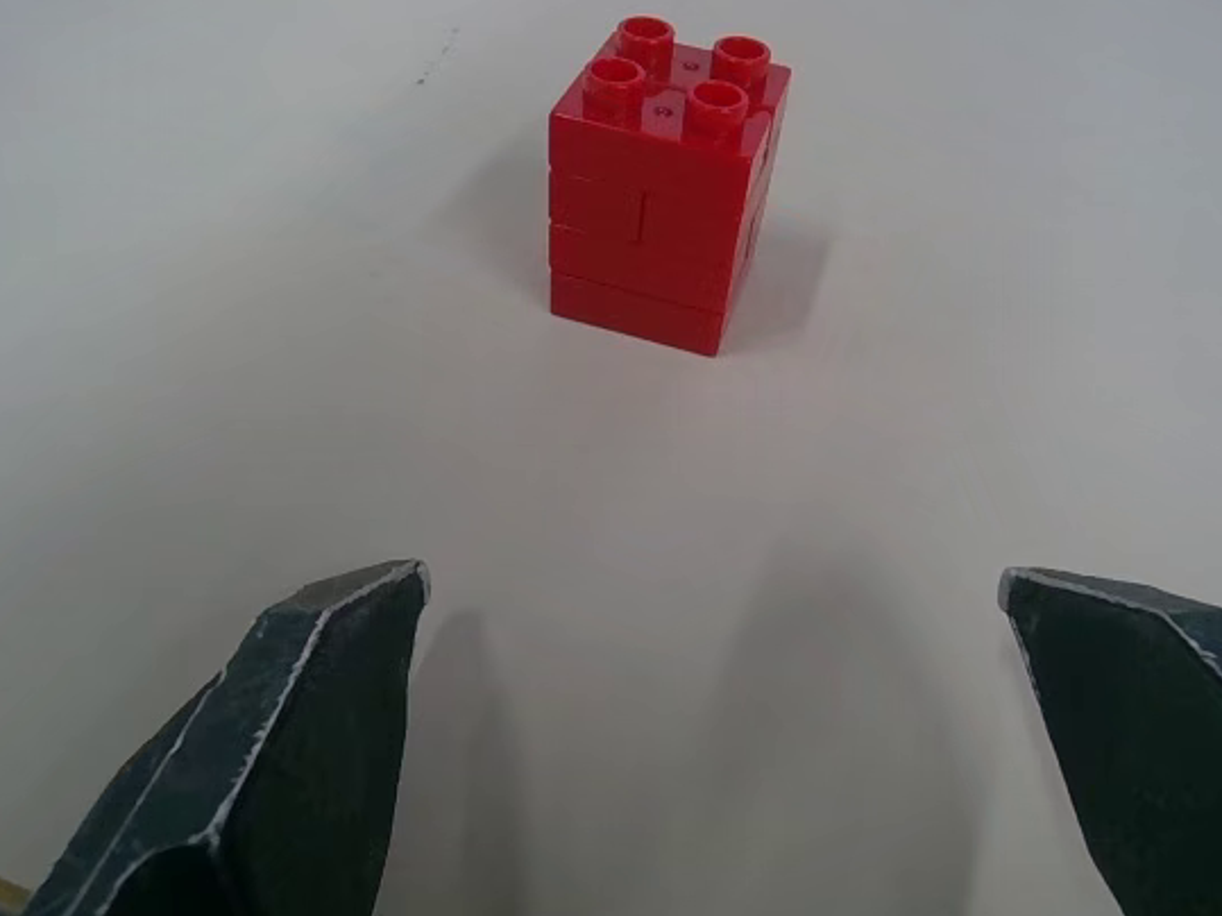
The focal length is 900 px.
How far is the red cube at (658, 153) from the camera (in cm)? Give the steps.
Actual span ≈ 4.6 cm
Edge pixels: (622, 329), (681, 45)
Apparent span = √((681 − 622)² + (329 − 45)²) = 290 px
Distance = focal length × actual span ÷ apparent span = 900 × 4.6 ÷ 290 = 14.3 cm
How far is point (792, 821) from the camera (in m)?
0.101
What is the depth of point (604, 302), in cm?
15.2
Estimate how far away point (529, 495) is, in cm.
12.9
